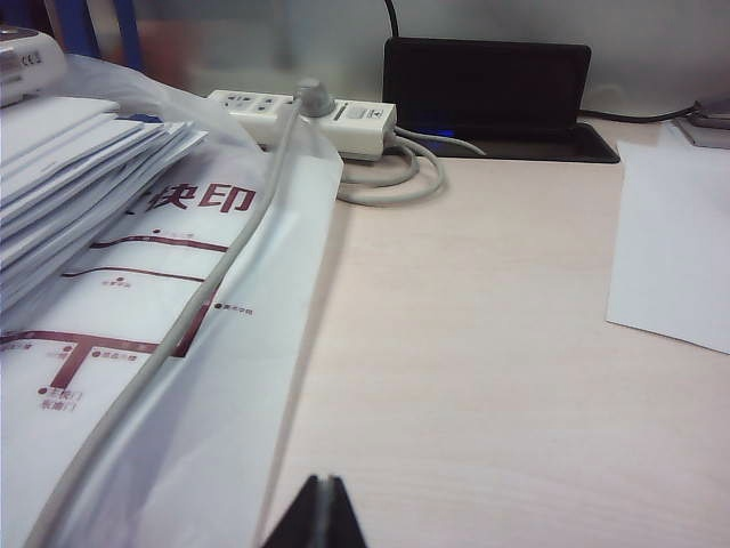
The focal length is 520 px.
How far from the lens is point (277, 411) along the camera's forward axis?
0.257m

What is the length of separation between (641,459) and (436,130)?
43.3 cm

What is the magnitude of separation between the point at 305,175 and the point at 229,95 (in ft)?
0.612

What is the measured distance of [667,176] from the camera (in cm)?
50.5

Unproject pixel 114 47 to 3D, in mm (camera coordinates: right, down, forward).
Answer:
(-299, -262, 597)

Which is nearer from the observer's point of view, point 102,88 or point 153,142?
point 153,142

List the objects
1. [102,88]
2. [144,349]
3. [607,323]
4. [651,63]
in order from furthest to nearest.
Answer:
[651,63], [102,88], [607,323], [144,349]

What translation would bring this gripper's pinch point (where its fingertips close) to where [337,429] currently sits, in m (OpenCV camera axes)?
(-0.010, 0.039, 0.163)

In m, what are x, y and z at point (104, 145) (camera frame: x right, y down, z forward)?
(-0.176, -0.084, 0.338)

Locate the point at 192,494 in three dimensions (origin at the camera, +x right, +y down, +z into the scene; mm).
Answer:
(-78, 94, 222)

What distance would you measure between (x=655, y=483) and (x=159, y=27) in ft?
2.136

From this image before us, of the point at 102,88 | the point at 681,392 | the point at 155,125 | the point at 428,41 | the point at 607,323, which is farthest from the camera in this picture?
the point at 428,41

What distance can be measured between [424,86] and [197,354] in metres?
0.437

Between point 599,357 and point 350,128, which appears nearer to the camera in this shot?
point 599,357

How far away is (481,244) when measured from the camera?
39.8 centimetres

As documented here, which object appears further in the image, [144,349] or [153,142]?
[153,142]

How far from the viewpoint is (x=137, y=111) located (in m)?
0.481

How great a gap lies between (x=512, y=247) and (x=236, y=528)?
276 mm

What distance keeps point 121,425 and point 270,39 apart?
509 millimetres

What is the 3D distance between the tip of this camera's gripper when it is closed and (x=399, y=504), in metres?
0.148

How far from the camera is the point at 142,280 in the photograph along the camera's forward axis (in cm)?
30.1

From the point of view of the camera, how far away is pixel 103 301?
0.286 m

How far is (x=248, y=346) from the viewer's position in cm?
27.8

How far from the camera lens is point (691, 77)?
2.031 feet

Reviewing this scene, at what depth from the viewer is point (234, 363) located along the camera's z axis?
269 millimetres

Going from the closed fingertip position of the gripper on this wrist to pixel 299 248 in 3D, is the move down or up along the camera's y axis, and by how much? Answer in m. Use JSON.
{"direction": "up", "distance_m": 0.056}

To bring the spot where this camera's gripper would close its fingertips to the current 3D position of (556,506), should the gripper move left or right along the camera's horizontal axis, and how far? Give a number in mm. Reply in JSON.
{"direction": "right", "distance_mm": 89}
